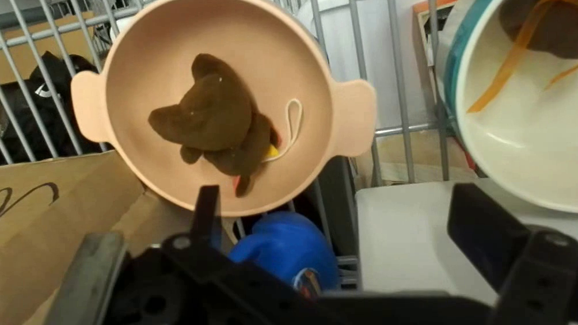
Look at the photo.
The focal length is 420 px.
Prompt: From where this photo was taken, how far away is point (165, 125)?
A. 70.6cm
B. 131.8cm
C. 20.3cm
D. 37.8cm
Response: C

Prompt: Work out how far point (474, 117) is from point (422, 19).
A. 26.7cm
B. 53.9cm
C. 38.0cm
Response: C

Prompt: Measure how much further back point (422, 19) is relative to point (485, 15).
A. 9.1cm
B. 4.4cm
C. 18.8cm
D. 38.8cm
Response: D

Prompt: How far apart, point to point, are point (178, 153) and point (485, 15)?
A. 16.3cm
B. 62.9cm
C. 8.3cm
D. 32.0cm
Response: A

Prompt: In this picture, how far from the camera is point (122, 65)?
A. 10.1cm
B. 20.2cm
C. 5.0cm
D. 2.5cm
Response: B

